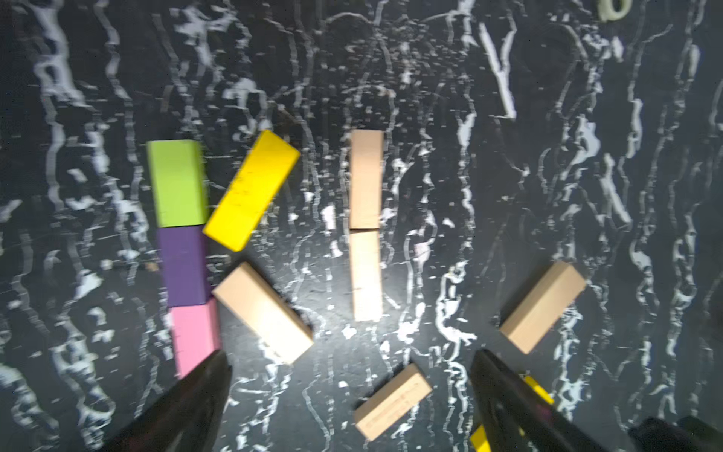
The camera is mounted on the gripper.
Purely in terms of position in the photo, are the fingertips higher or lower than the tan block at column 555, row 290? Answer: Lower
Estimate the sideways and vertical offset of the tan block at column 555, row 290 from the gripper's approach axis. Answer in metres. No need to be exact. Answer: right: 0.20, down: 0.08
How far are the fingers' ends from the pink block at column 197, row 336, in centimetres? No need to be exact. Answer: 18
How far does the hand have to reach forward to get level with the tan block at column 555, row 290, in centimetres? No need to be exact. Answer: 13
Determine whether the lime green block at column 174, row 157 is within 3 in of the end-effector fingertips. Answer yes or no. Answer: No
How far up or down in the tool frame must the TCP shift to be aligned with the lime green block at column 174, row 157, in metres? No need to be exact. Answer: up: 0.04
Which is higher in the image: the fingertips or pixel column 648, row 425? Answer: The fingertips
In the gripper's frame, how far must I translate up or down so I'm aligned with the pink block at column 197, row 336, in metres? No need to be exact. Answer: down: 0.09
